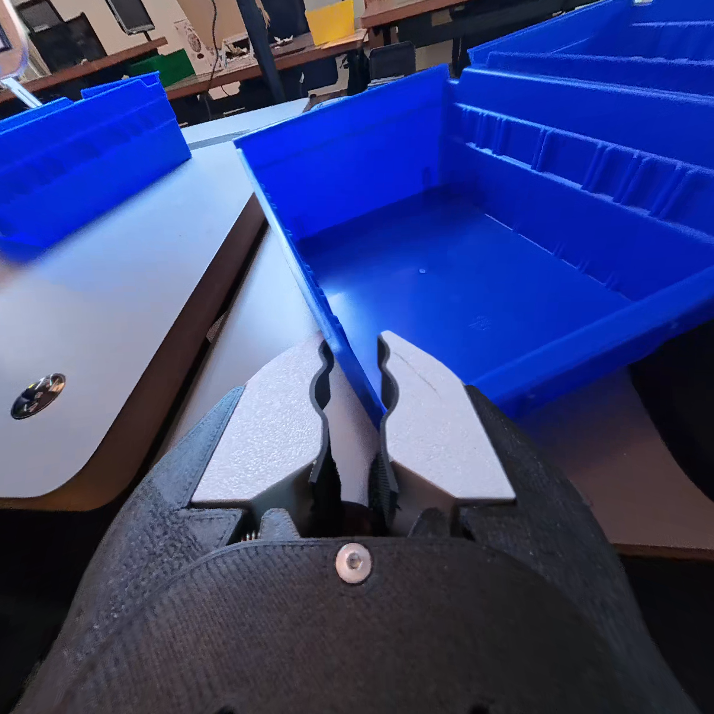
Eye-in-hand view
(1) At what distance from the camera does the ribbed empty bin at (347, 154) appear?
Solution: 289 mm
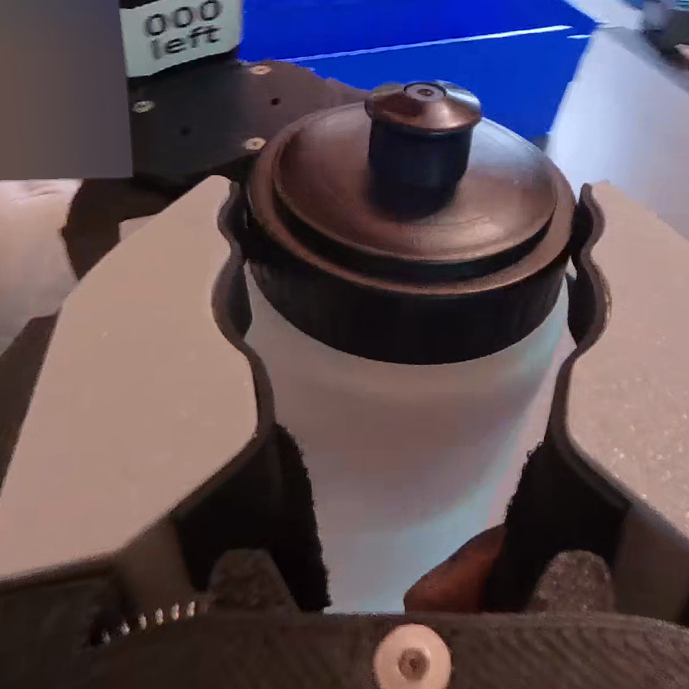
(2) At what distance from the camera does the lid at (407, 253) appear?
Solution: 105 mm
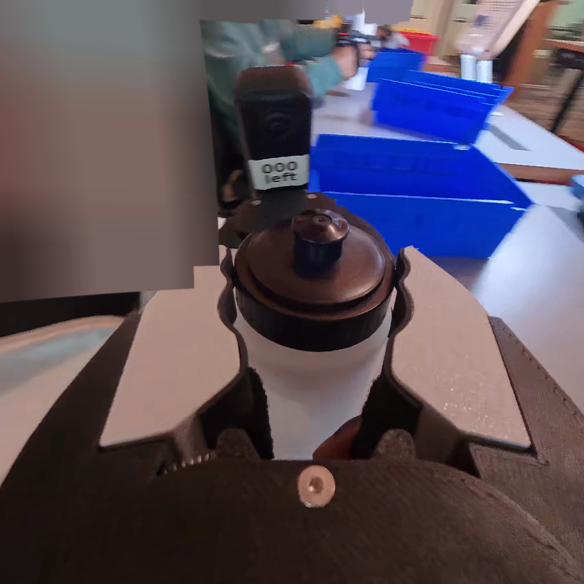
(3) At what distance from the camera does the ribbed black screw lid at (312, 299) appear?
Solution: 110 mm
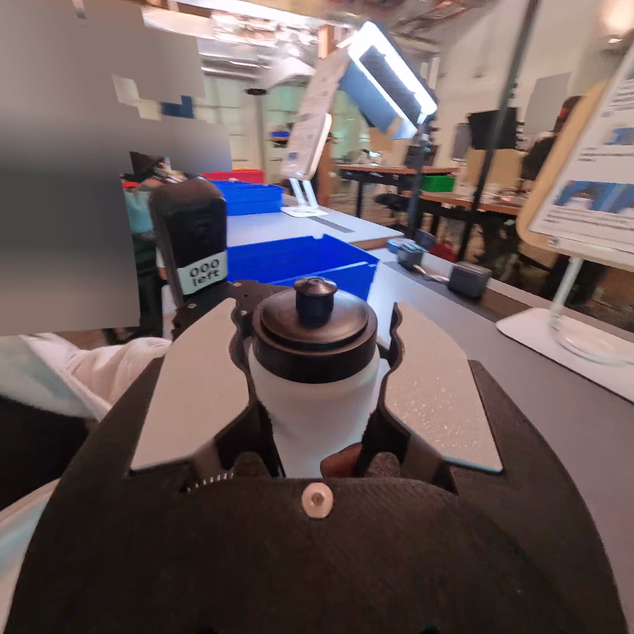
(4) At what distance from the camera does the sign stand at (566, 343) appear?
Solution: 439 mm
